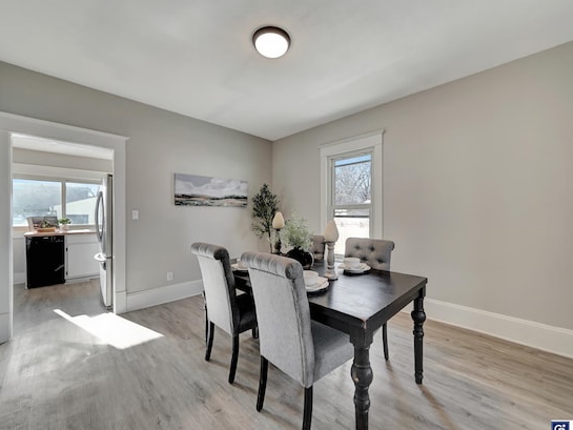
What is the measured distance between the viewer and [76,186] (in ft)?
17.6

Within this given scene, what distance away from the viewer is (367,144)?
11.1 ft

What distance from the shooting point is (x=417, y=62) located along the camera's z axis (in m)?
2.36

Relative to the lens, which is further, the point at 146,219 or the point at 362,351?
the point at 146,219

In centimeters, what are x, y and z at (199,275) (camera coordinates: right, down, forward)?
(-131, 92, 389)

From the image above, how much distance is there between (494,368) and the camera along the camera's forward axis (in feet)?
6.30

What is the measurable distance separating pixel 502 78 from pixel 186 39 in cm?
287

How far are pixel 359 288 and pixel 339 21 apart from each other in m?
1.92

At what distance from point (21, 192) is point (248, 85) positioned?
5017mm

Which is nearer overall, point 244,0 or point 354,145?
point 244,0

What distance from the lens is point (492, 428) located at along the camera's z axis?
1394mm

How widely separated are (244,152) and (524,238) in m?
3.82

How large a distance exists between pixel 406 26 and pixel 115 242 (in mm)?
3671

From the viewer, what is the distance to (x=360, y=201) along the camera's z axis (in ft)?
11.8

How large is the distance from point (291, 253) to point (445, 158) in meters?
2.03

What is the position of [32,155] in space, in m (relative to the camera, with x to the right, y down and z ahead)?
(-4.53, -1.06, 4.68)

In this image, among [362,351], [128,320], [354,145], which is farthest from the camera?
[354,145]

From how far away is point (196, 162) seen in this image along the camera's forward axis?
3839 mm

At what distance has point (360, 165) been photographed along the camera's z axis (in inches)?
141

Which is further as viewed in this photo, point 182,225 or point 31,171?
point 31,171

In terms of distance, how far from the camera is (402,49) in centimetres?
218

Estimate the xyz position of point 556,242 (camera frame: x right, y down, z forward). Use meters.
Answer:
(2.31, 0.24, 2.13)

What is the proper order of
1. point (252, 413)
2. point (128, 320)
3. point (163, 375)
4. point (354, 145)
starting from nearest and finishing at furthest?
point (252, 413) < point (163, 375) < point (128, 320) < point (354, 145)
